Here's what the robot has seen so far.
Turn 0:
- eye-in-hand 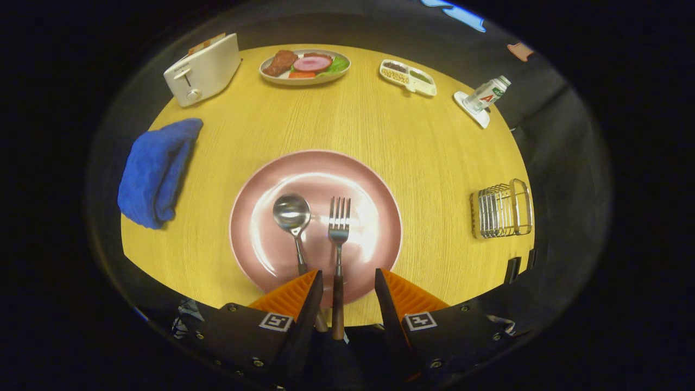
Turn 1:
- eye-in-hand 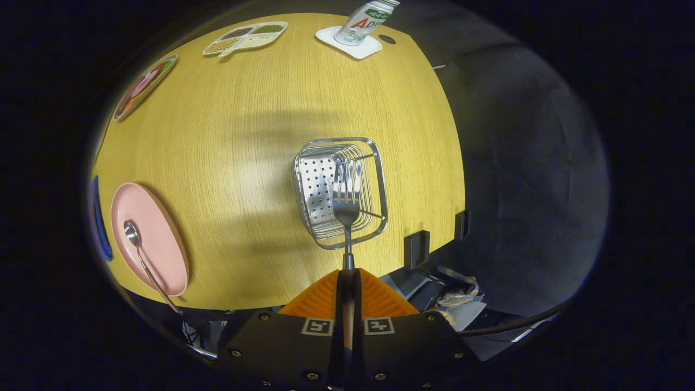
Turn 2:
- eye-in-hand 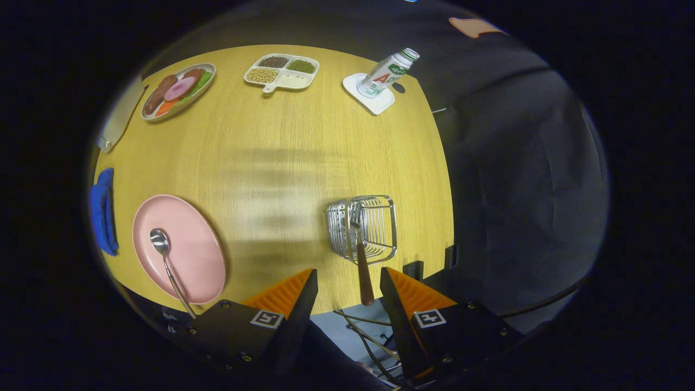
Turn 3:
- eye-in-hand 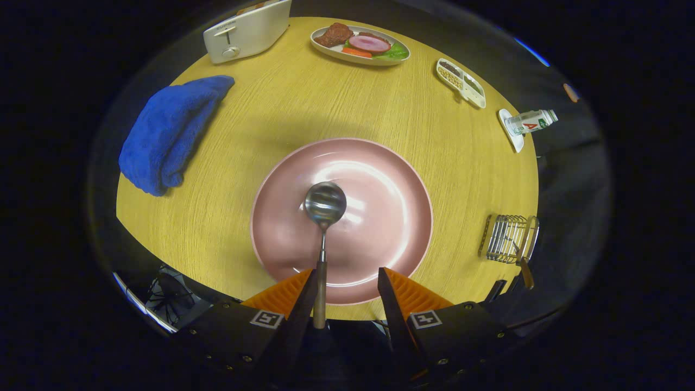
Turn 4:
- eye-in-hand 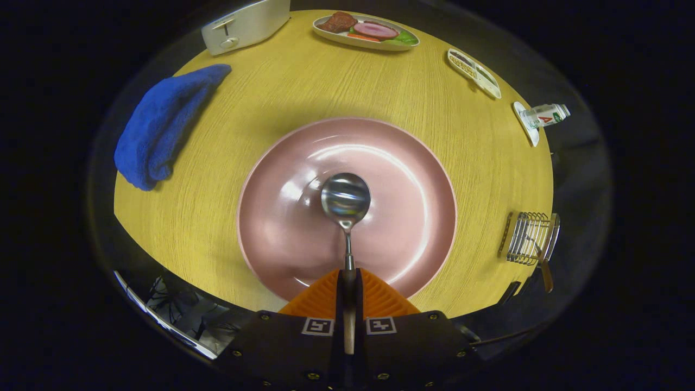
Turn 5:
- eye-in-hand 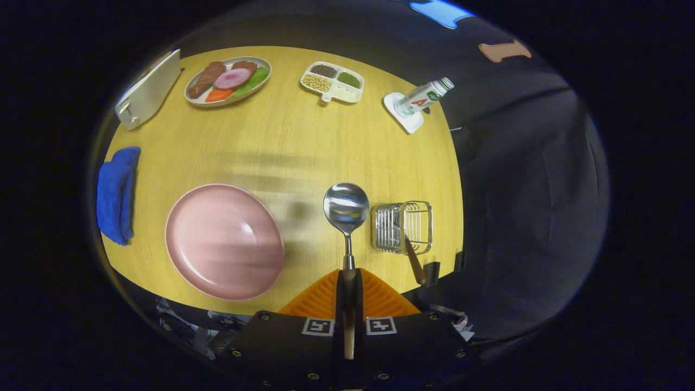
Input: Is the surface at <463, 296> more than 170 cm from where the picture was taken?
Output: Nope.
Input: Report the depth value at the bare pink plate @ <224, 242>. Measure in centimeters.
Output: 22.5 cm.
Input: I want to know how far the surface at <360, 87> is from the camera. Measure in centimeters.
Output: 39.2 cm.
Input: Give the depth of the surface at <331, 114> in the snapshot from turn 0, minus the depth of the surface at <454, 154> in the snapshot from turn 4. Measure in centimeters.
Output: 7.0 cm.
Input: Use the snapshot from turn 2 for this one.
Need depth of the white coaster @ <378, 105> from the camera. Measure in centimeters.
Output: 39.5 cm.
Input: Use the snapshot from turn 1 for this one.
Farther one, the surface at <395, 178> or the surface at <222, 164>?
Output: The surface at <395, 178>.
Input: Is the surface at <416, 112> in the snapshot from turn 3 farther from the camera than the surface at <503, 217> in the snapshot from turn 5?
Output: Nope.
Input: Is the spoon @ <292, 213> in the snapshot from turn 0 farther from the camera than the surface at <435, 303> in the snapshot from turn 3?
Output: Yep.
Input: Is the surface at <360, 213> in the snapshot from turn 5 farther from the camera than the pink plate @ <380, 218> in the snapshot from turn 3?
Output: Nope.
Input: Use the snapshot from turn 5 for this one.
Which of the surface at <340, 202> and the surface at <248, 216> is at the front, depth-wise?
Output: The surface at <340, 202>.
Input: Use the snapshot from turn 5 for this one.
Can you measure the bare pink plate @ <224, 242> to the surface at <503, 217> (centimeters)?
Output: 103.7 cm.
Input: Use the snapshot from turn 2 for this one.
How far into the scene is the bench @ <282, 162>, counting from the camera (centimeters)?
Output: 28.8 cm.
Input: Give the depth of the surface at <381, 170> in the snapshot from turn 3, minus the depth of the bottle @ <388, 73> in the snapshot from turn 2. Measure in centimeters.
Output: -7.3 cm.
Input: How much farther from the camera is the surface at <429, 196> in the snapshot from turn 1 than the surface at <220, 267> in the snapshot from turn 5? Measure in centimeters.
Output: 14.6 cm.
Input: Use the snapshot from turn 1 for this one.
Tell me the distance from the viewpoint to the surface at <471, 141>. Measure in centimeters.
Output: 59.2 cm.
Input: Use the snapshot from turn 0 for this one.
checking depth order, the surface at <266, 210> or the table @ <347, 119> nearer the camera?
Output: The surface at <266, 210>.
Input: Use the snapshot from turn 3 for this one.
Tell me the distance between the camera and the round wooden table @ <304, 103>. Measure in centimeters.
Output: 21.1 cm.
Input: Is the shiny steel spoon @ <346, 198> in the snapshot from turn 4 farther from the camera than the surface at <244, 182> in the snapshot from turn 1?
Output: Nope.
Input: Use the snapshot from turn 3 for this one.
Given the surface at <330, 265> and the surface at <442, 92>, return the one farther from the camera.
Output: The surface at <442, 92>.
